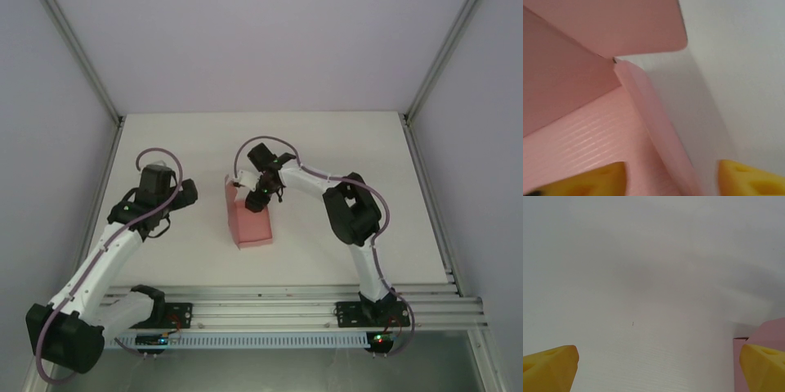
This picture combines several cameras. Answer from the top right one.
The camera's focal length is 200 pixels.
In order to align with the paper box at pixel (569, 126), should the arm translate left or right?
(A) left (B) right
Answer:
(A) left
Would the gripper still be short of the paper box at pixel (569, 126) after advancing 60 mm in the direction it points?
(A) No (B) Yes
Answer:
(A) No
